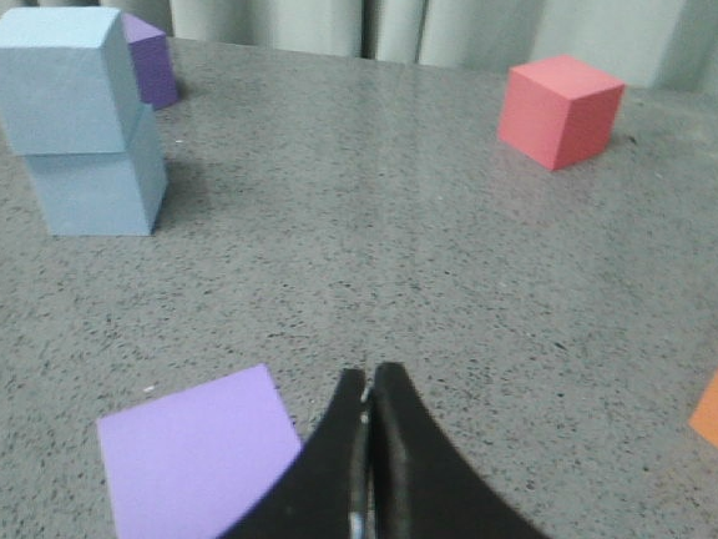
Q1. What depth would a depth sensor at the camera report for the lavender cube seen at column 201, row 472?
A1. about 0.205 m

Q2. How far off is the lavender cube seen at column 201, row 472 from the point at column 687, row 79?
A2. about 0.601 m

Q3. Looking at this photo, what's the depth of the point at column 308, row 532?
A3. about 0.068 m

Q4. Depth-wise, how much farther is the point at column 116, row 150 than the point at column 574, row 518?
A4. about 0.085 m

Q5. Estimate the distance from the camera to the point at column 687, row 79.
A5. about 0.599 m

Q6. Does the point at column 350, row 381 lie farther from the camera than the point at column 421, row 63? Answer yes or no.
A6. no

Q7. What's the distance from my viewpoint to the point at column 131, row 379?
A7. about 0.306 m

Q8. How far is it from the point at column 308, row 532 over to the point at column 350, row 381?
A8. about 0.040 m

